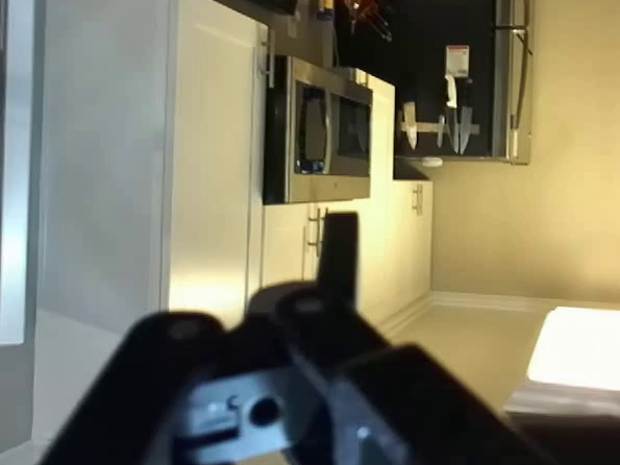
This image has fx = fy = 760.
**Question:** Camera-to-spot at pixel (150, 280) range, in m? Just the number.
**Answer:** 1.71

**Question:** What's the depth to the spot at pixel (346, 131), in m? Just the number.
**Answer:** 2.66

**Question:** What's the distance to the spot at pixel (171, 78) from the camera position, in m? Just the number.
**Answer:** 1.70

